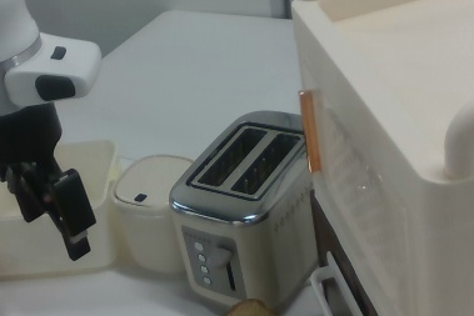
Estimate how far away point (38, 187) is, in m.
0.695
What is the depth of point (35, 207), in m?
0.789
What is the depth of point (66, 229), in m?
0.682
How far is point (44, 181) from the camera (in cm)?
67.8
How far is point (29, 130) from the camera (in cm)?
65.5
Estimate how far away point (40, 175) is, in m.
0.676
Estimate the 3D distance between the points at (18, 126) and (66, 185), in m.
0.066
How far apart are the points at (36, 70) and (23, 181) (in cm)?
12.4
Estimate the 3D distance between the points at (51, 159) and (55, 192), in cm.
3.8
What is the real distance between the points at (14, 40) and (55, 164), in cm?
12.6
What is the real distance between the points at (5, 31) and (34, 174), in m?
0.140
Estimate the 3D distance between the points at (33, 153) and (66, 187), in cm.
4.3
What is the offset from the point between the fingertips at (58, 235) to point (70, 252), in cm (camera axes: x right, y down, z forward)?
1.7, 1.1, -4.8
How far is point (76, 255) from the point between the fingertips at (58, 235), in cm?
5.3
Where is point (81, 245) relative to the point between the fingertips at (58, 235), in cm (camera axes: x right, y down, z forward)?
2.8, 0.4, -5.2
